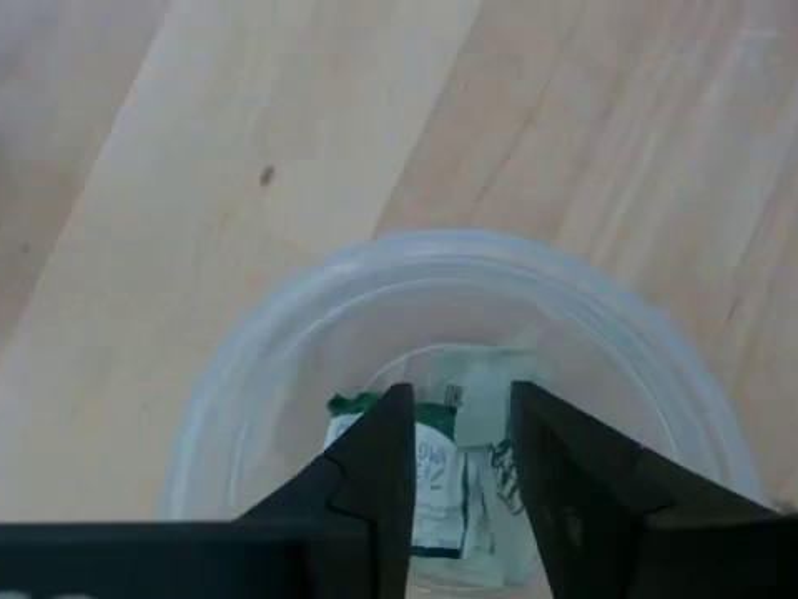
From this vantage point, how far off is the green packet in inches?
Around 5 inches.
